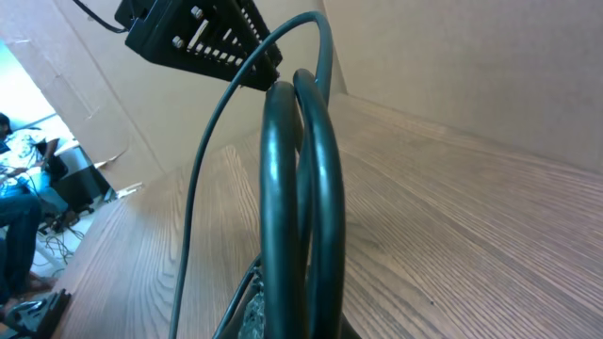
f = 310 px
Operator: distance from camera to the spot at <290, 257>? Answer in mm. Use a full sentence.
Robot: From where the picture was taken, the spot at <290, 257> is about 59 mm away.
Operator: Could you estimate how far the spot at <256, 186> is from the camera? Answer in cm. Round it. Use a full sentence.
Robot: The distance between the lens and the spot at <256, 186> is 64 cm.
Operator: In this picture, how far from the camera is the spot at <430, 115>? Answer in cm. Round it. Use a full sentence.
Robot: The range from the camera to the spot at <430, 115> is 60 cm.
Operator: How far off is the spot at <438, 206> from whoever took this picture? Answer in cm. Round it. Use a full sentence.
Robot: The distance from the camera to the spot at <438, 206> is 40 cm.
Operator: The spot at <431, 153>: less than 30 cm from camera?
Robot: no
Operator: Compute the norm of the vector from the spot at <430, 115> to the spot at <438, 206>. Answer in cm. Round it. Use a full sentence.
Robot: The real-world distance between the spot at <430, 115> and the spot at <438, 206> is approximately 27 cm.
